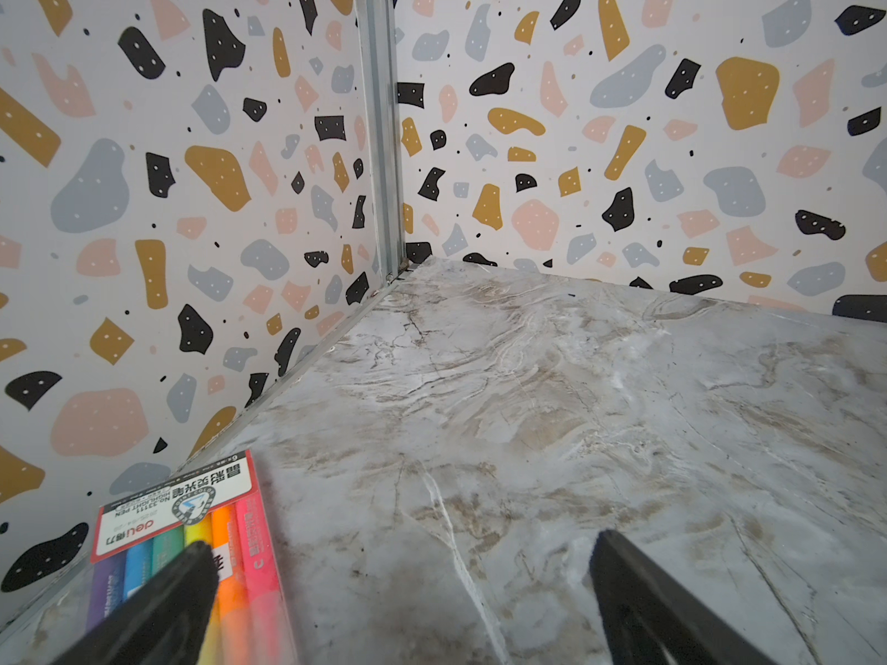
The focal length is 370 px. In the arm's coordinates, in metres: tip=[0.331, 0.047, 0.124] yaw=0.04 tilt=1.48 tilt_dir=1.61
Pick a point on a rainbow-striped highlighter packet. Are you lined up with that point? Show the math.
Rainbow-striped highlighter packet: pixel (182, 518)
Spot straight below the gripper: below the picture
Error right in the picture ≈ -0.134 m
Error up in the picture ≈ 0.085 m
Picture right, in the arm's axes = (cos(yaw), sin(yaw)) = (cos(0.04), sin(0.04)) = (0.999, 0.040)
Picture up, in the arm's axes = (-sin(yaw), cos(yaw)) = (-0.040, 0.999)
Move = error right * picture right + error up * picture up = -0.134 * (0.999, 0.040) + 0.085 * (-0.040, 0.999) = (-0.137, 0.080) m
Target = tip + move = (0.331, 0.047) + (-0.137, 0.080) = (0.194, 0.127) m
Distance to move = sqrt((-0.137)^2 + 0.080^2) = 0.159 m
Lined up (within 0.02 m)? 0.159 >= 0.02, so no
